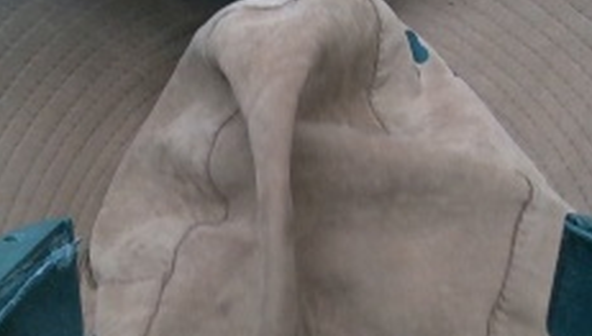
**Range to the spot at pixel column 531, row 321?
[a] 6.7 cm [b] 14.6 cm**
[b]

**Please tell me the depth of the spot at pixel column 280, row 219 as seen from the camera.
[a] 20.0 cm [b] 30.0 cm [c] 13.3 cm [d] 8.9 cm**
[c]

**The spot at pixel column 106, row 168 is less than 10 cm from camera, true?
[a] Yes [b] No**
[b]

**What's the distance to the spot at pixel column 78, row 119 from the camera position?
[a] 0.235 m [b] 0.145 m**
[a]

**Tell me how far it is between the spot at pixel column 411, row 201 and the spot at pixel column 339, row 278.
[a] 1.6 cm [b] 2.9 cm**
[b]

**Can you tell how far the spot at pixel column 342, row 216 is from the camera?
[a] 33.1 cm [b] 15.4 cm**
[b]

